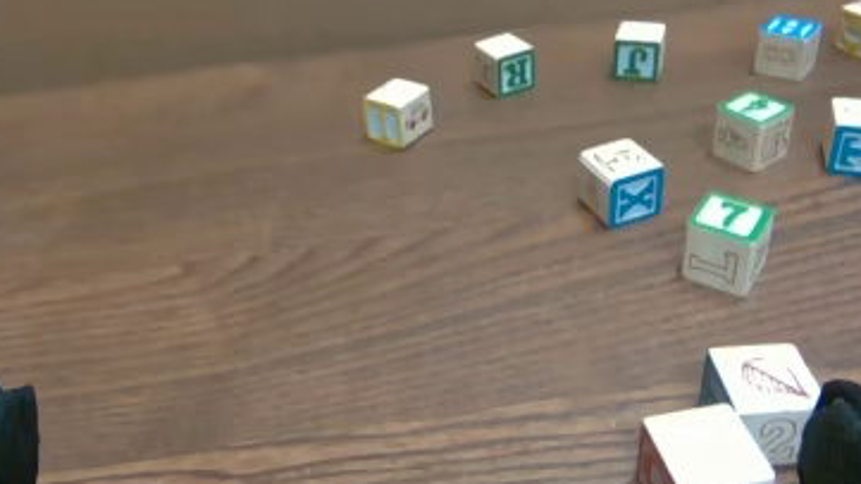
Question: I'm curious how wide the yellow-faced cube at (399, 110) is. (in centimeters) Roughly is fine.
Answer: Close to 4 centimetres.

